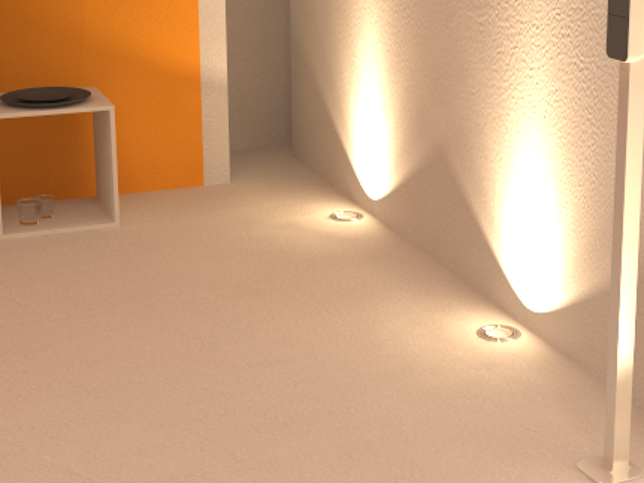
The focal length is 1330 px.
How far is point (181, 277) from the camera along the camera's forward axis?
13.1 feet

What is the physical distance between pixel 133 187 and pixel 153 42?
537 mm

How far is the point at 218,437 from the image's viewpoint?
9.74ft

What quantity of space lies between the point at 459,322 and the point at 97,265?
1.18 m

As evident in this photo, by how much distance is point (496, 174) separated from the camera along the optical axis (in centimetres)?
362

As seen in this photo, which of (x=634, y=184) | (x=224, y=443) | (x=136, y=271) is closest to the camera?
(x=634, y=184)

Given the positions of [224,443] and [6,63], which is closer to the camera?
[224,443]

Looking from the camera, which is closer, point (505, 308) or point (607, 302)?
point (607, 302)

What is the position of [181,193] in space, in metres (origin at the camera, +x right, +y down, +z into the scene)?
(-0.51, -0.18, 4.86)

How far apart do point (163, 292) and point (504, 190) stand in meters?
1.03

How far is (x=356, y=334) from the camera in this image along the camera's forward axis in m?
3.53

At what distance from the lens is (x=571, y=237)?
10.7 feet

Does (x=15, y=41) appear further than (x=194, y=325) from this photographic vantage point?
Yes

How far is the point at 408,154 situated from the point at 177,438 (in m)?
1.54

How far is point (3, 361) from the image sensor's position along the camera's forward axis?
11.2 feet

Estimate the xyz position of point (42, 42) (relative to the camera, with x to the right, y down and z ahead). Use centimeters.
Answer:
(-97, -69, 461)

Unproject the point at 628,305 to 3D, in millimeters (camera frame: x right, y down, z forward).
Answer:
(617, 129, 2664)

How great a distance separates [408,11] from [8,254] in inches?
57.6

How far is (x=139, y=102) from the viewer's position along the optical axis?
15.7 feet

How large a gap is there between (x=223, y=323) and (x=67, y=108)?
110 centimetres

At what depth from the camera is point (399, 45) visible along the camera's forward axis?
4166mm

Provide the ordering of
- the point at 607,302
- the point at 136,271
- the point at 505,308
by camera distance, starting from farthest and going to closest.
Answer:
the point at 136,271 > the point at 505,308 > the point at 607,302

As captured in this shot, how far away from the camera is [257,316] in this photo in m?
3.67
